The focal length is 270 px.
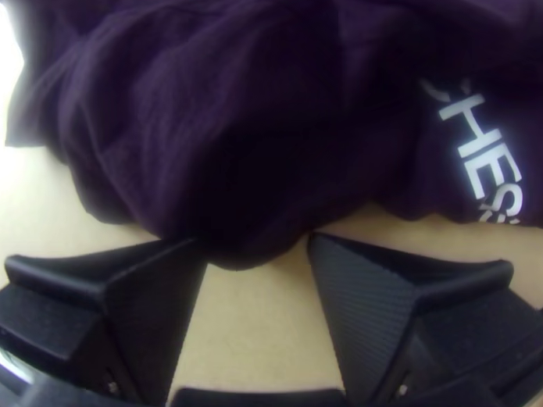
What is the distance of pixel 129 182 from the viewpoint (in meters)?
0.091

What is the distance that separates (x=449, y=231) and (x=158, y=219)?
0.465ft

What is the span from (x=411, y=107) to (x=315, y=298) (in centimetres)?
10.2

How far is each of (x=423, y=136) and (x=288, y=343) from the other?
0.124 m

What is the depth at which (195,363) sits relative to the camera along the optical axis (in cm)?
14.1

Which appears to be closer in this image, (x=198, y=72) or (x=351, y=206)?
(x=198, y=72)

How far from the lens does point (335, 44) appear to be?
0.079 m

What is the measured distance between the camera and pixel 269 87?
0.077 m

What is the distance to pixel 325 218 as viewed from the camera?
0.343 feet

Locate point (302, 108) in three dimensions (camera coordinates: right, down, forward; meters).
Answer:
(0.010, -0.031, 0.082)

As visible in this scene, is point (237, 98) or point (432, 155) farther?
point (432, 155)

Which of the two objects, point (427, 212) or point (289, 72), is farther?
point (427, 212)

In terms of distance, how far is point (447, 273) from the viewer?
0.157 ft

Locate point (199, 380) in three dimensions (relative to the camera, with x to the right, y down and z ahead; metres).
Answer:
(-0.044, 0.116, 0.141)

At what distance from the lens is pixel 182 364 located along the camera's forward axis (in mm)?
142

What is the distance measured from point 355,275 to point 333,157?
43 millimetres

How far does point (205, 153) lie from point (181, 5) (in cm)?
6.5

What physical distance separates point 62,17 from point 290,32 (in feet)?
0.621

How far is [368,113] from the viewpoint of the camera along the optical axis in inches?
3.67

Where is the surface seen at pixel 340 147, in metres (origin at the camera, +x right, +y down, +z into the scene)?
(0.025, -0.020, 0.092)

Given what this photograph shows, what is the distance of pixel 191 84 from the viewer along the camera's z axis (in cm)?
7.9
